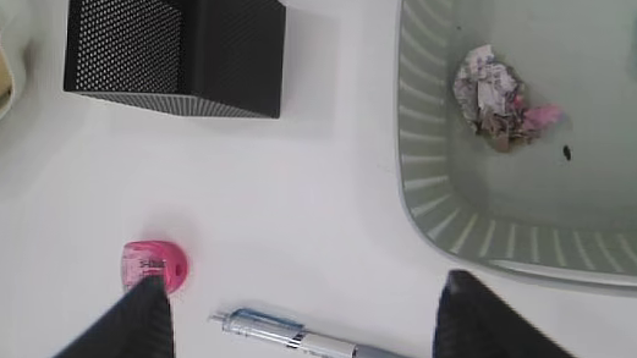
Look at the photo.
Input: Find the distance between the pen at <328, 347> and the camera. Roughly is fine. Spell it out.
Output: Three hundred fifty-two millimetres.
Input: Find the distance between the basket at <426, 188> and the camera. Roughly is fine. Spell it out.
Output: Two hundred eighty-eight millimetres.
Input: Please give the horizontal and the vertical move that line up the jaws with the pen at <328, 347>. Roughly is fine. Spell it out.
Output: Right nineteen millimetres, then down one hundred seventy millimetres.
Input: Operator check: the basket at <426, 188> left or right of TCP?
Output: Right.
